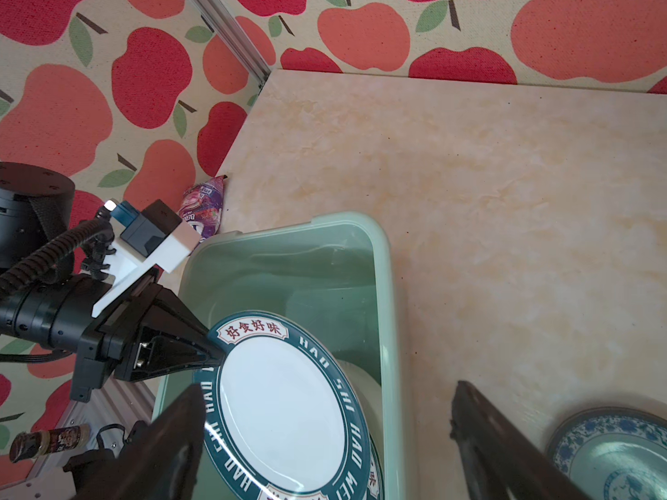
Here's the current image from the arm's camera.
**Question:** In this wrist-cam shot, is the mint-green plastic bin near (312, 272) on the left or the right side of the fingers?
**Answer:** left

**Question:** How far forward, along the gripper's axis, is the mint-green plastic bin near (312, 272) from the tips of the jaws?
**Answer:** 298 millimetres

